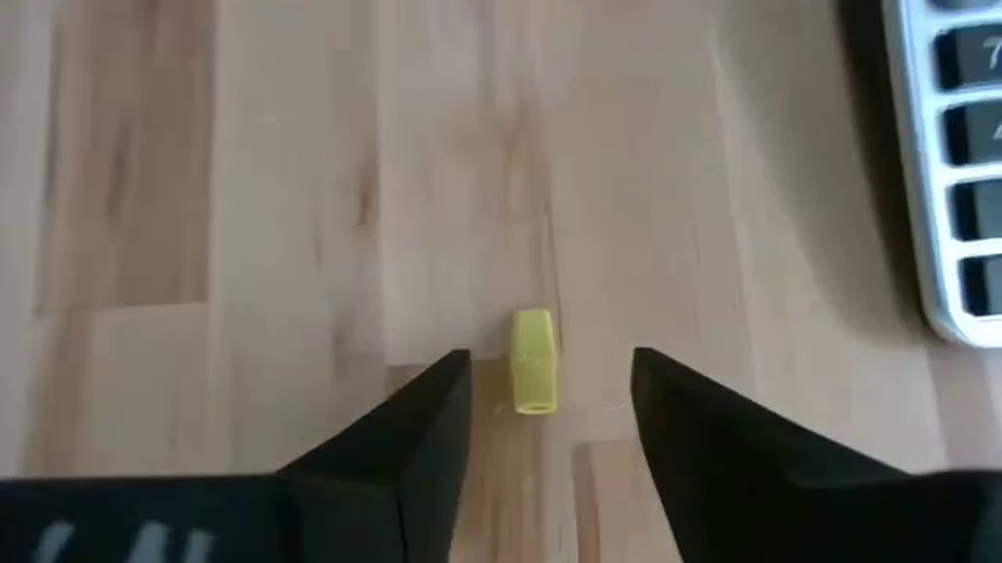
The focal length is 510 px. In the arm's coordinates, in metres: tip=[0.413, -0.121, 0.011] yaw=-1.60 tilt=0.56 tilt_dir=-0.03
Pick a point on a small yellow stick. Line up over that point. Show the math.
Small yellow stick: pixel (533, 362)
Going straight down, the gripper lands at: (556, 369)
Gap right in the picture ≈ -0.005 m
Gap up in the picture ≈ 0.002 m
Picture right, in the arm's axes = (cos(yaw), sin(yaw)) = (cos(-1.60), sin(-1.60)) = (-0.029, -1.000)
Picture up, in the arm's axes = (-sin(yaw), cos(yaw)) = (1.000, -0.029)
Move = gap right × picture right + gap up × picture up = -0.005 × (-0.029, -1.000) + 0.002 × (1.000, -0.029) = (0.002, 0.005) m
Goal = tip + move = (0.413, -0.121) + (0.002, 0.005) = (0.415, -0.116) m
Length of the move = √(0.002² + 0.005²) = 0.005 m
Lined up already (within 0.02 m)? 0.005 < 0.02, so yes
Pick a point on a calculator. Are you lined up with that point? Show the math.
Calculator: pixel (957, 172)
Going straight down, the gripper lands at: (556, 369)
Gap right in the picture ≈ 0.092 m
Gap up in the picture ≈ 0.044 m
Picture right, in the arm's axes = (cos(yaw), sin(yaw)) = (cos(-1.60), sin(-1.60)) = (-0.029, -1.000)
Picture up, in the arm's axes = (-sin(yaw), cos(yaw)) = (1.000, -0.029)
Move = gap right × picture right + gap up × picture up = 0.092 × (-0.029, -1.000) + 0.044 × (1.000, -0.029) = (0.041, -0.093) m
Goal = tip + move = (0.413, -0.121) + (0.041, -0.093) = (0.454, -0.214) m
Length of the move = √(0.041² + (-0.093)²) = 0.102 m
Lined up (within 0.02 m)? 0.102 ≥ 0.02, so no
